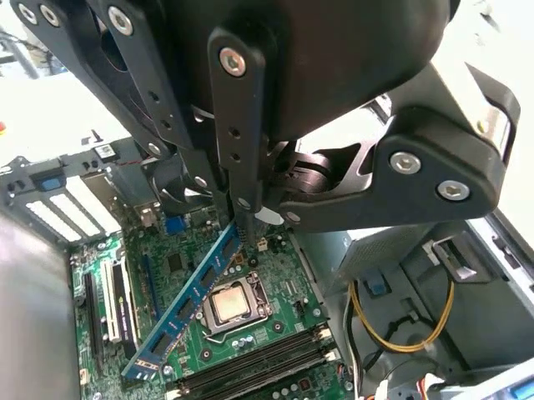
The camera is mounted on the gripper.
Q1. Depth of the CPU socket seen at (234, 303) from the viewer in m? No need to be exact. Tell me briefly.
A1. The camera is 0.34 metres from the CPU socket seen at (234, 303).

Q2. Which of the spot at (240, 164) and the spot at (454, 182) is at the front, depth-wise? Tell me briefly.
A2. That would be the spot at (454, 182).

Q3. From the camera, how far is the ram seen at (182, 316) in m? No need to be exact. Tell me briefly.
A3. Roughly 0.16 metres from the viewpoint.

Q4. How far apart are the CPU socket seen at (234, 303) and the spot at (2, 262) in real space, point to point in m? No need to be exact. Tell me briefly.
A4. Best guess: 0.20 metres.

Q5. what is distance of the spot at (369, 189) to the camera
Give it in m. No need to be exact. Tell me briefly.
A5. Looks like 0.09 metres.

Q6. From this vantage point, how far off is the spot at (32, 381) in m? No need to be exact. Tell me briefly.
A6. It's roughly 0.25 metres from the lens.

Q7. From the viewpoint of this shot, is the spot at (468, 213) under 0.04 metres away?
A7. no

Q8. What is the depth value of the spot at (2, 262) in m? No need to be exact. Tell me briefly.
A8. I'd say 0.26 metres.

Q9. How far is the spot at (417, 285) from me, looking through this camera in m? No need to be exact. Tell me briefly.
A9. 0.36 metres from the camera.

